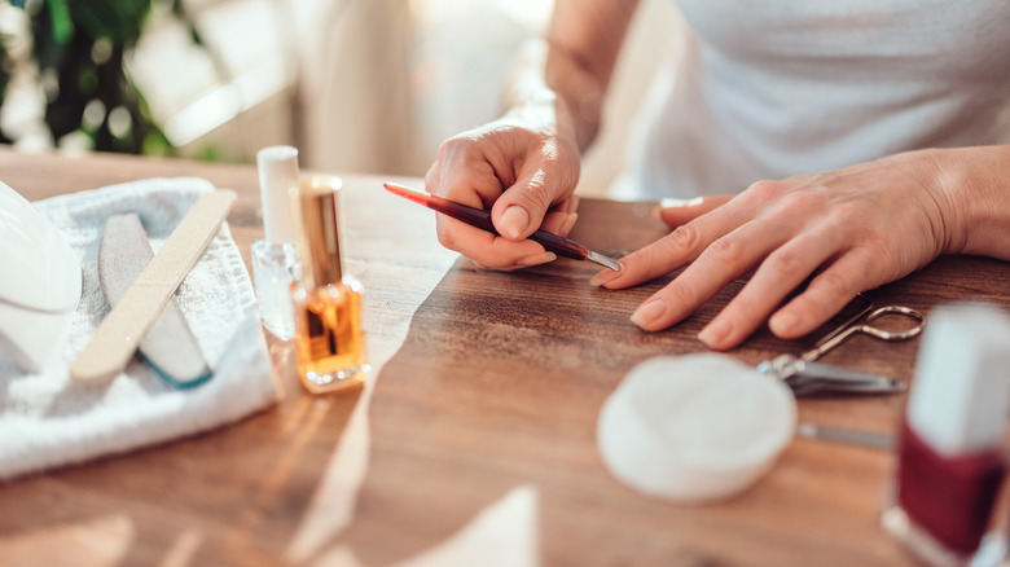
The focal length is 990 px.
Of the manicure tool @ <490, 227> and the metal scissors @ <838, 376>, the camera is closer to the metal scissors.
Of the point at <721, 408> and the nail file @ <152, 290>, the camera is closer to the point at <721, 408>.
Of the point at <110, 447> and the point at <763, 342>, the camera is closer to the point at <110, 447>.
